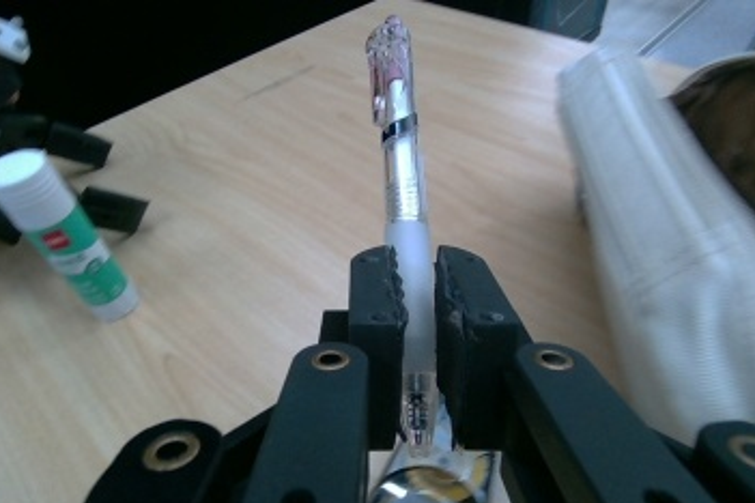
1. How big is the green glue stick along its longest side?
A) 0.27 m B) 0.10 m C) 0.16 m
B) 0.10 m
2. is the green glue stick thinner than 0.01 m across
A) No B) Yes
A) No
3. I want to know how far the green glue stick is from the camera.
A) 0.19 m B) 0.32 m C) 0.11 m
A) 0.19 m
